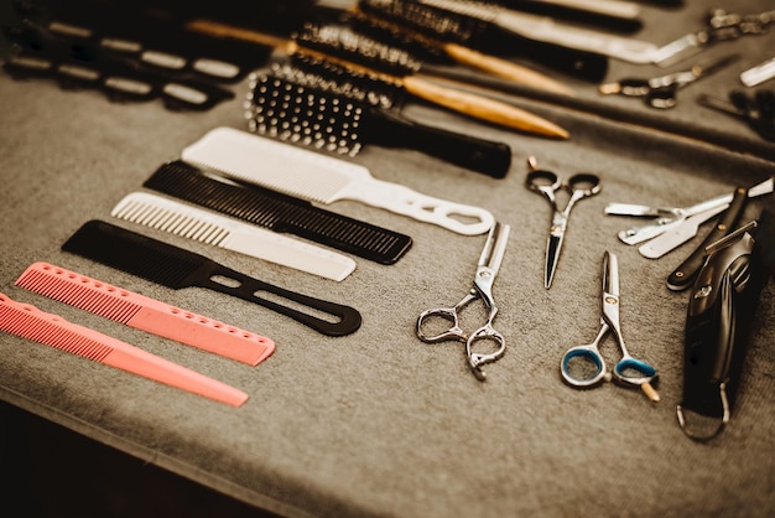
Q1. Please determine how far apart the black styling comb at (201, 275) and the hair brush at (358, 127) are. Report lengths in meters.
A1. approximately 0.176 meters

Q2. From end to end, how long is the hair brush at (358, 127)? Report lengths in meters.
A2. approximately 0.207 meters

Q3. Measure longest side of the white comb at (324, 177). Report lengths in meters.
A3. approximately 0.237 meters

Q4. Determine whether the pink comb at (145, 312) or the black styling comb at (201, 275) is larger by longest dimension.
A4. the black styling comb

